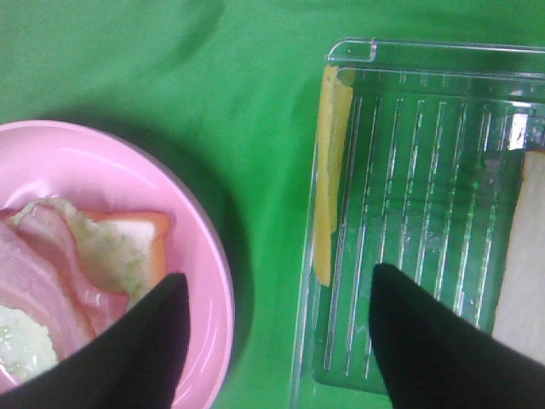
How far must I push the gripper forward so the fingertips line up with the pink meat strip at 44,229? 0.111 meters.
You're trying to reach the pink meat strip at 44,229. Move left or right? That's left.
